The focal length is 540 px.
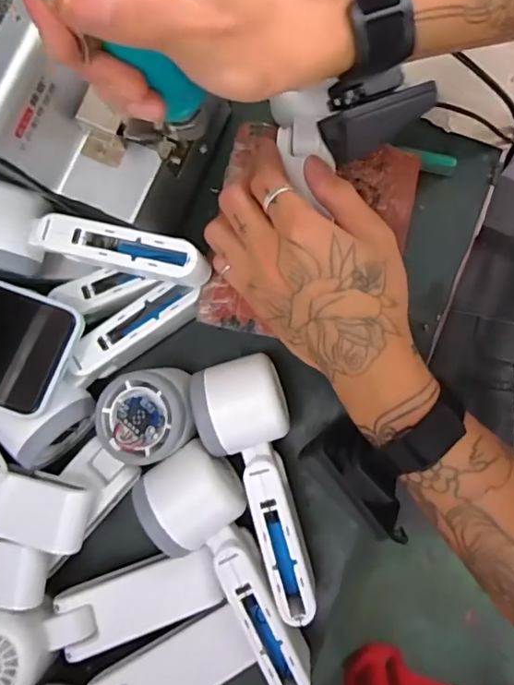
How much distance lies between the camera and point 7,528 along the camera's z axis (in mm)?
364

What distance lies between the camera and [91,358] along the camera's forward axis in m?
0.37

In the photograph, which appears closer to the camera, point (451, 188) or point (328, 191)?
point (328, 191)

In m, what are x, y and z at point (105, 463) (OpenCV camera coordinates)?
(-0.098, 0.078, 0.384)

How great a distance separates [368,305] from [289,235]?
0.06 meters

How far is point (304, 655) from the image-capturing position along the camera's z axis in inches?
14.00

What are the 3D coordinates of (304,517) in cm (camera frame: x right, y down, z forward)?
(3.6, 11.7, 38.1)

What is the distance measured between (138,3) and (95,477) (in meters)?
0.29

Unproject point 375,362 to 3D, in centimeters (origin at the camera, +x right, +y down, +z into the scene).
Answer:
(6.9, 0.9, 30.1)

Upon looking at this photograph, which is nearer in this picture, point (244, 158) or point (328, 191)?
point (328, 191)

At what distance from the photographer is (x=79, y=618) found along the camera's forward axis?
37.7 centimetres

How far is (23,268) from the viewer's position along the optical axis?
1.190 ft

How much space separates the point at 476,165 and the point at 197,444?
0.28m

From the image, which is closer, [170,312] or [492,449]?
[492,449]

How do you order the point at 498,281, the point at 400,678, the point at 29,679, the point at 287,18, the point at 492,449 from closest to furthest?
the point at 287,18 < the point at 492,449 < the point at 29,679 < the point at 498,281 < the point at 400,678

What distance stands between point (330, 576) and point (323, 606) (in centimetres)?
1.9

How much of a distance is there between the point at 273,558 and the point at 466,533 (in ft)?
0.40

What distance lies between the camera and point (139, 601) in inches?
15.24

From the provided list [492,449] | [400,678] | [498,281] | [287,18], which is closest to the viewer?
[287,18]

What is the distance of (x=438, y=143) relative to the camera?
1.250 ft

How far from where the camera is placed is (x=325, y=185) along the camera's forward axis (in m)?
0.32

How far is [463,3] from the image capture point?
0.26 metres
